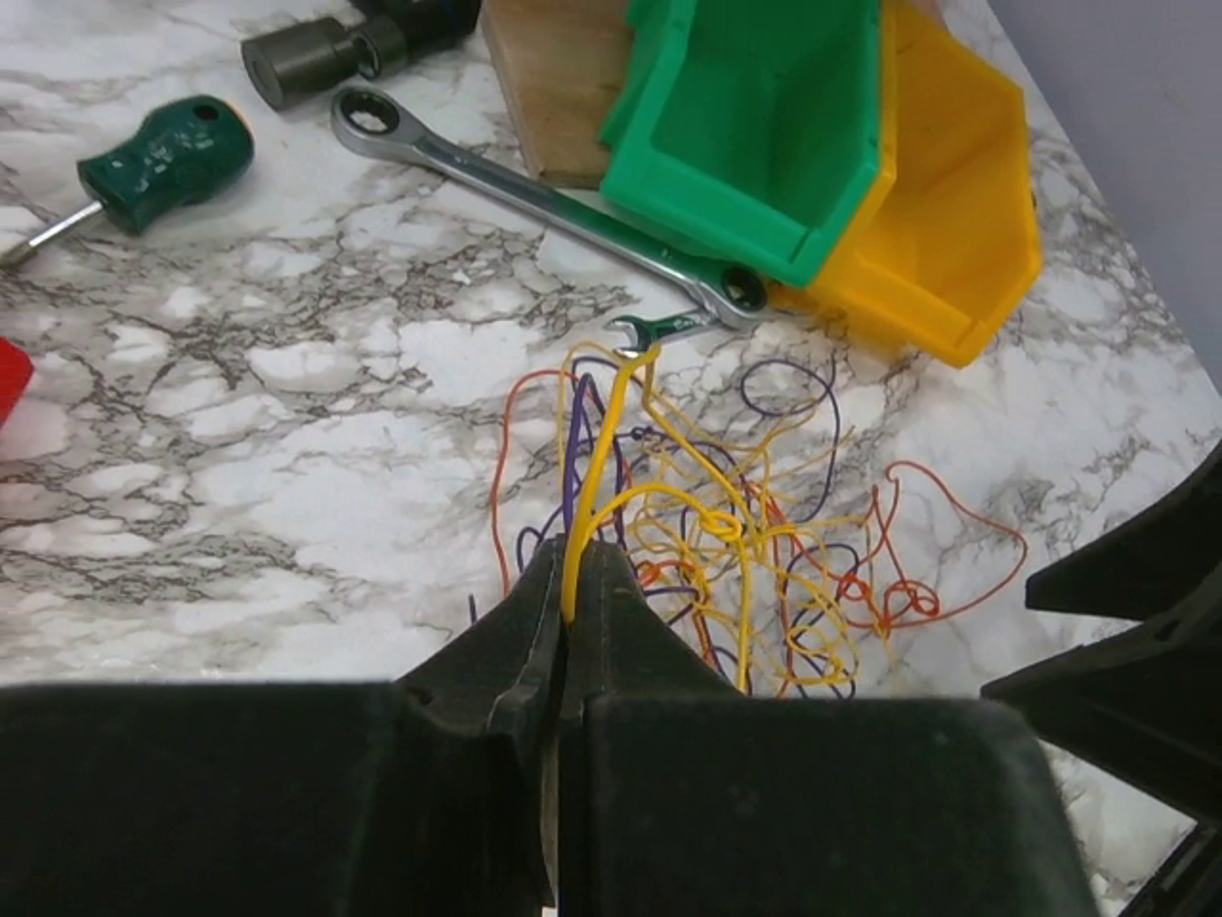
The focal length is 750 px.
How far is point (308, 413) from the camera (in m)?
0.28
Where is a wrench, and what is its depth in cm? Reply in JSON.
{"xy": [371, 123], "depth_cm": 34.3}
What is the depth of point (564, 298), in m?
0.36
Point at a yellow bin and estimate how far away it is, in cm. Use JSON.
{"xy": [936, 258], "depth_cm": 46.9}
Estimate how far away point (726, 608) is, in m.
0.34
